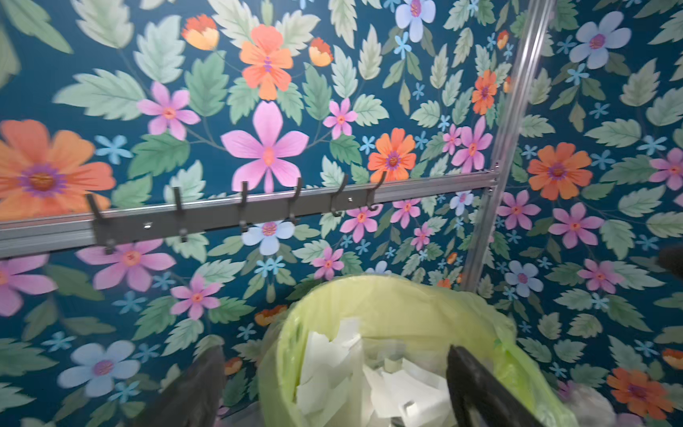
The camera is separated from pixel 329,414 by thirty centimetres.
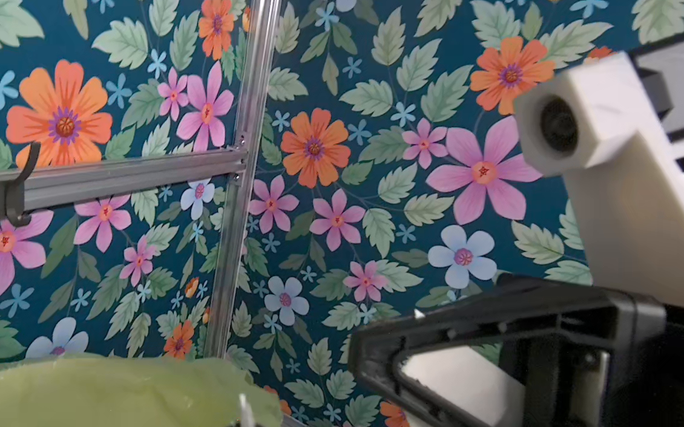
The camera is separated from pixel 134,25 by forty-two centimetres.
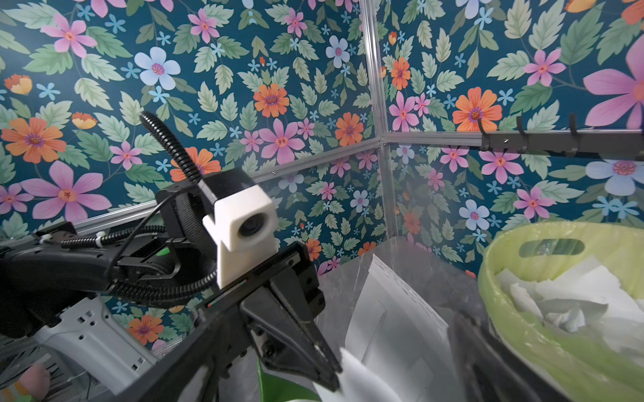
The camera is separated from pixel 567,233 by thirty-five centimetres.
